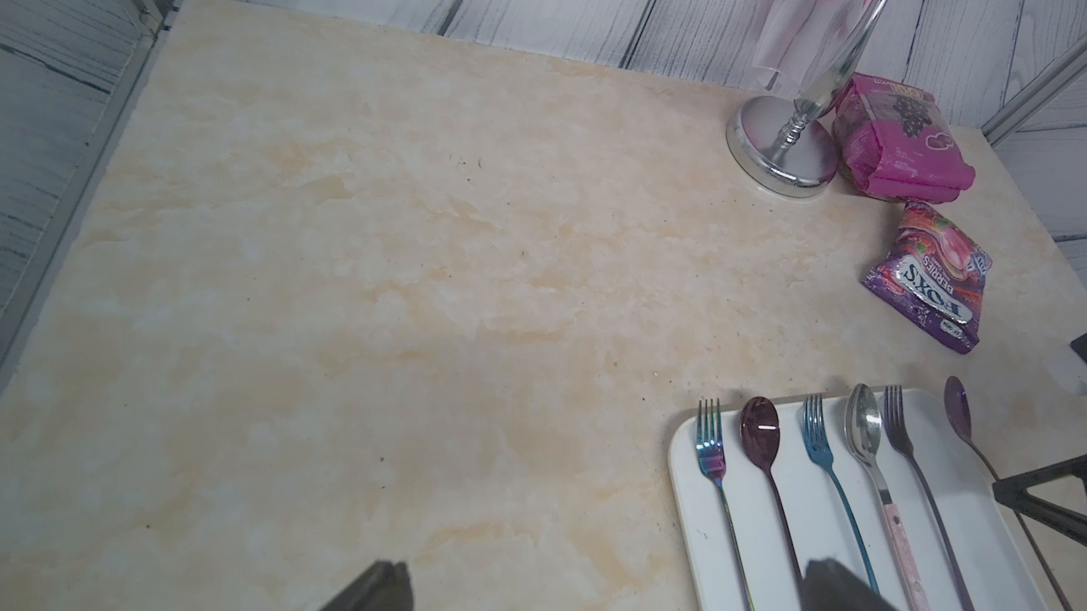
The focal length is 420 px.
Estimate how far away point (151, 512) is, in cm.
23.0
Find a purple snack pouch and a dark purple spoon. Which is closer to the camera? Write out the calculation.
Purple snack pouch: pixel (900, 152), depth ≈ 47.7 cm
Dark purple spoon: pixel (759, 414), depth ≈ 33.4 cm
Comparison: 33.4 < 47.7
Closer: dark purple spoon
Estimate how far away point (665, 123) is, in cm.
48.5
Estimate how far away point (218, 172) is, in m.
0.321
